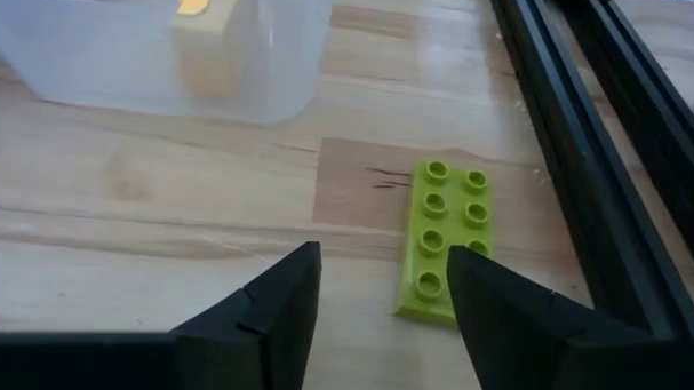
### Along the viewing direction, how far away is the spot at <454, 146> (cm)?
16.9

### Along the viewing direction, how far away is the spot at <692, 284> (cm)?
13.9

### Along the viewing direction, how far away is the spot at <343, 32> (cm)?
20.7

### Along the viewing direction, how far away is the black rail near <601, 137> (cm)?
15.4

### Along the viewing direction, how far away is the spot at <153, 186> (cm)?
13.7

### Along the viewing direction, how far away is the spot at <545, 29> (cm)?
20.2

